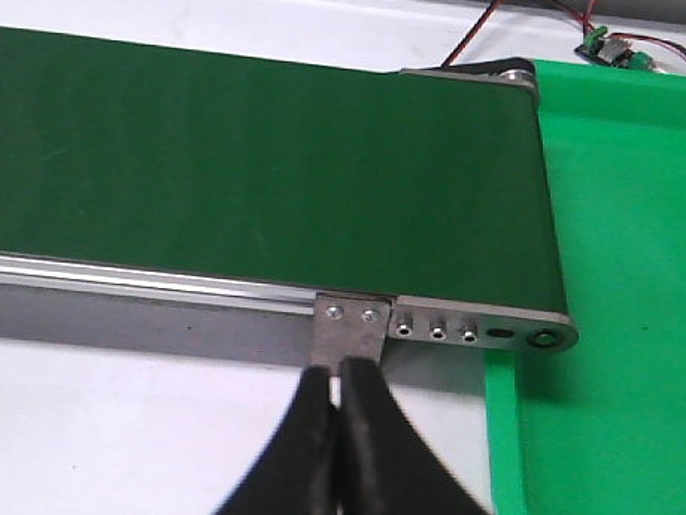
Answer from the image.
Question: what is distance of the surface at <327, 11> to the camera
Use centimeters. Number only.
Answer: 54.4

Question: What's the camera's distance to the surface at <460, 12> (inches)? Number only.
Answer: 21.9

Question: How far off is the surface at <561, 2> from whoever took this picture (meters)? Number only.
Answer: 0.562

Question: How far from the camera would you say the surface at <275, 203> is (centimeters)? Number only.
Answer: 33.8

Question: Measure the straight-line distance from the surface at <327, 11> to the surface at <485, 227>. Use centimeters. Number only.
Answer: 27.7

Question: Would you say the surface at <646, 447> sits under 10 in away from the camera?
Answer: No

